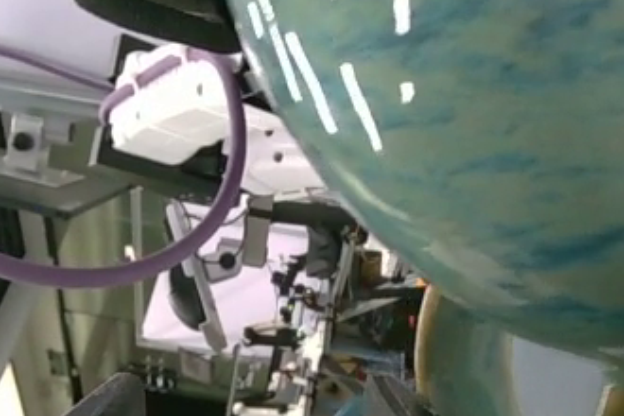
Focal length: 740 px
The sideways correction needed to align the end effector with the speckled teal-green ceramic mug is 2.3 cm right.
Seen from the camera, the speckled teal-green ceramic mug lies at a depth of 4.7 cm.
